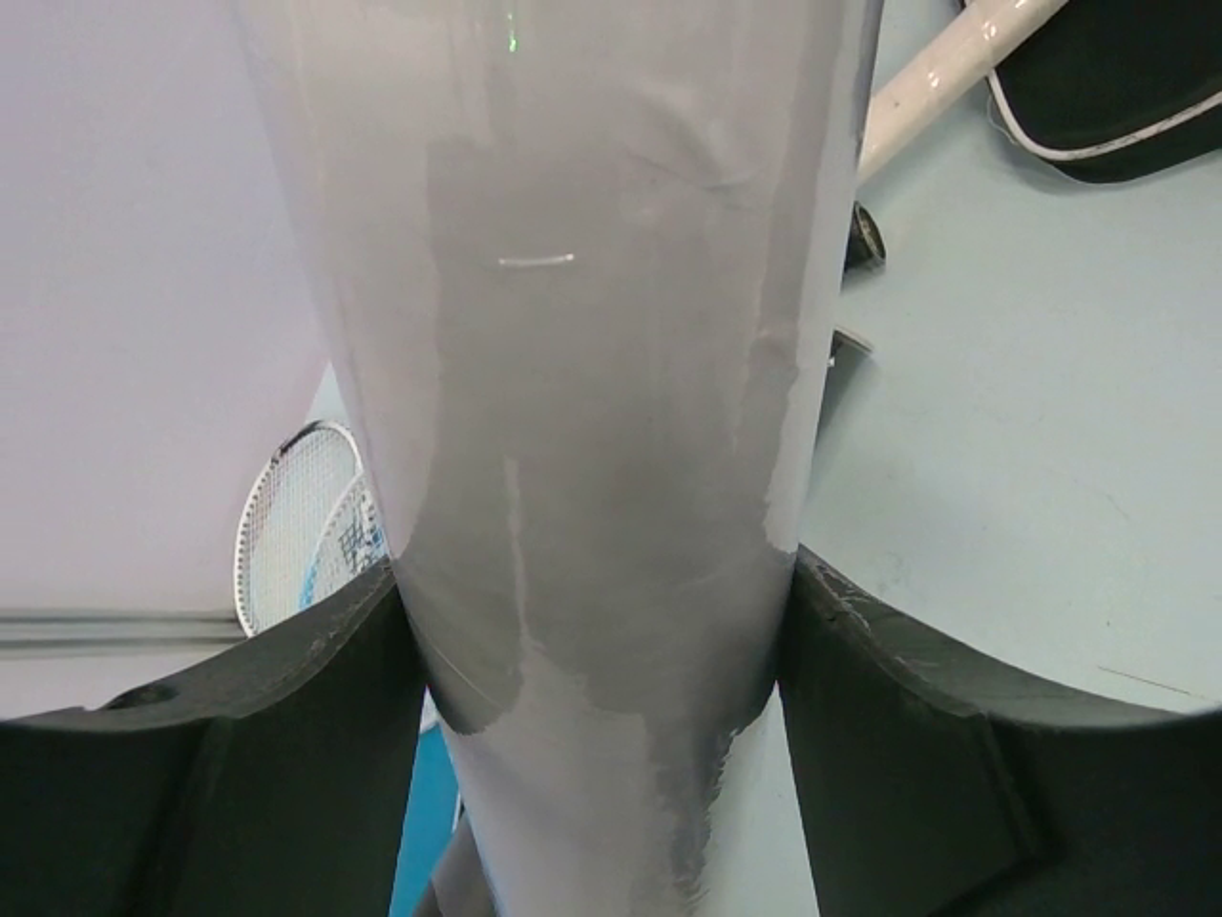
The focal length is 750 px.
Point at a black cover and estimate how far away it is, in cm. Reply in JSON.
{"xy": [1110, 67], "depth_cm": 27.7}
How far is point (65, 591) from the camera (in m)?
0.658
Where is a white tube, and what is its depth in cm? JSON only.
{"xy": [566, 201], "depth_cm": 6.9}
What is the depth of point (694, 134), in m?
0.068
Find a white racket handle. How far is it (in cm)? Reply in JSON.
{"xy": [982, 37], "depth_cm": 29.7}
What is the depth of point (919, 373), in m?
0.324
